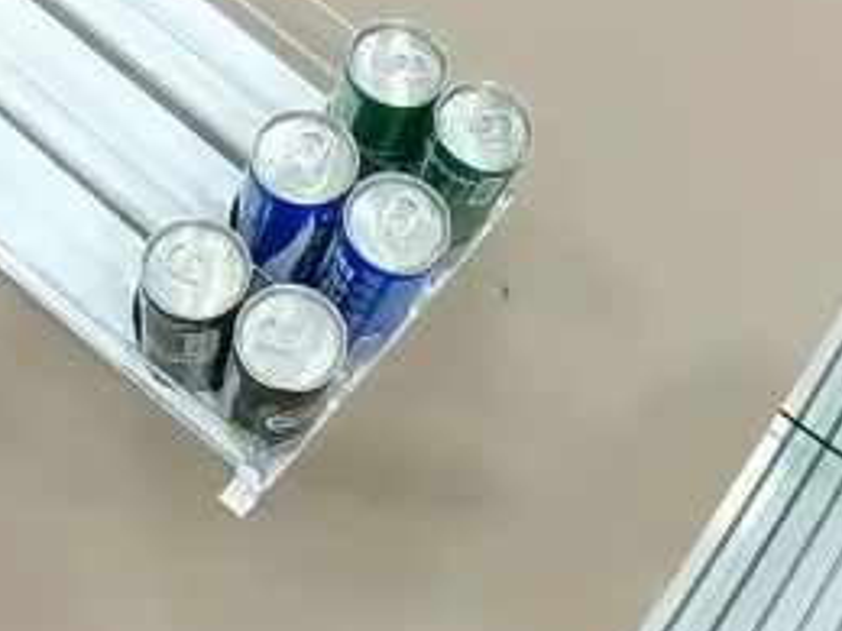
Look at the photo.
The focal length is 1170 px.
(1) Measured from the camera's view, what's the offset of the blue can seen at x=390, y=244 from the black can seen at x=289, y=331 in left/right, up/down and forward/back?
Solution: 45 mm right, 41 mm up, 8 mm forward
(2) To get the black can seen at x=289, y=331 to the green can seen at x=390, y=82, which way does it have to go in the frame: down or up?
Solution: up
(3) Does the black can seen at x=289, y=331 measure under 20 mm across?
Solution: nope
